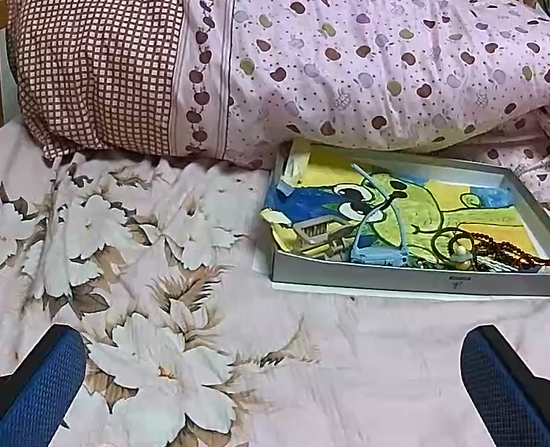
### What is the true 3D distance from the spot at pixel (x=532, y=227) to the spot at pixel (x=293, y=432)?
0.437 metres

### Given the spot at pixel (x=293, y=432) and the spot at pixel (x=532, y=227), return the one farther from the camera.
The spot at pixel (x=532, y=227)

### Report the depth value at the spot at pixel (x=493, y=292).
0.421 metres

### Find the distance between the spot at pixel (x=159, y=247) and the camera.
0.427 metres

### Tell me the distance from the camera to the spot at pixel (x=25, y=64).
0.496 metres

### Work out how far the spot at pixel (x=130, y=102) is from the camera's viewpoint.
0.519 metres

### 0.2 metres: is the spot at pixel (x=320, y=281) farther than that from the camera? (yes/no)
Yes

